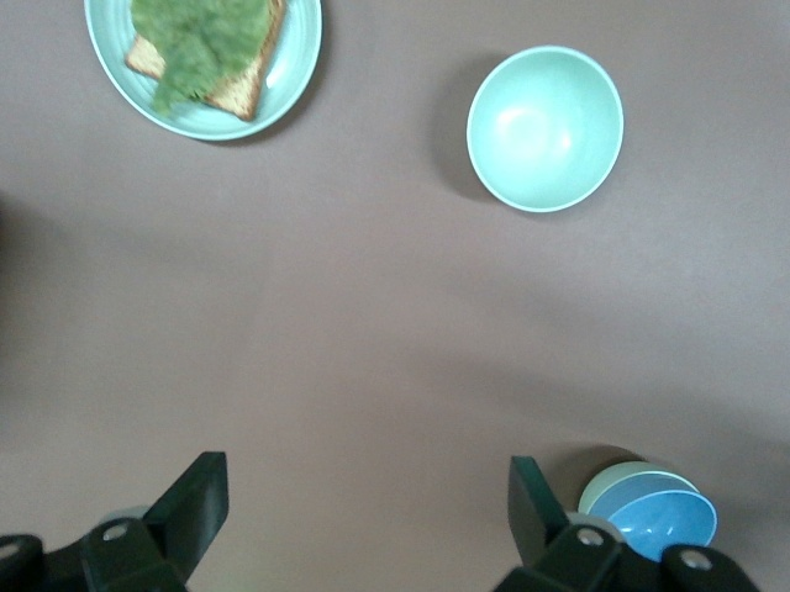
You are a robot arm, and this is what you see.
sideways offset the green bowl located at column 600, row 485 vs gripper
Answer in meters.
0.224 m to the right.
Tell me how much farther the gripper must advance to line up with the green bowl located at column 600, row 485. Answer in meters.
0.327 m.
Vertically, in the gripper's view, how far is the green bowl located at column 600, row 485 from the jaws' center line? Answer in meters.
0.162 m down.
